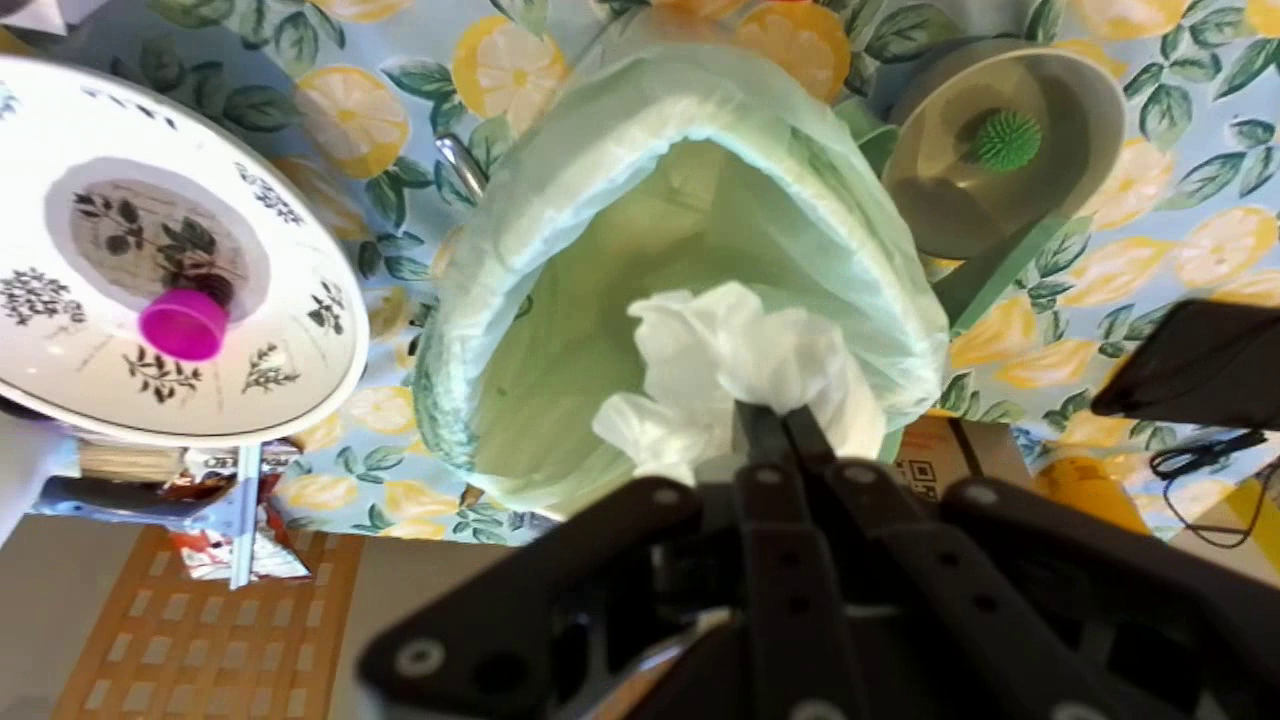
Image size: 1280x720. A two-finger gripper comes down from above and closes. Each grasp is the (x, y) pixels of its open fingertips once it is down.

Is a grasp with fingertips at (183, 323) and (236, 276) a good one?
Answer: No

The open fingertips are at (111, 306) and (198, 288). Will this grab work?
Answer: No

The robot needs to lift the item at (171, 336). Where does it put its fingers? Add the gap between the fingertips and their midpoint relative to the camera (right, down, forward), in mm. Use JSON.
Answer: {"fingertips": [[141, 286], [244, 336]], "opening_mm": 79, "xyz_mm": [-357, -39, 584]}

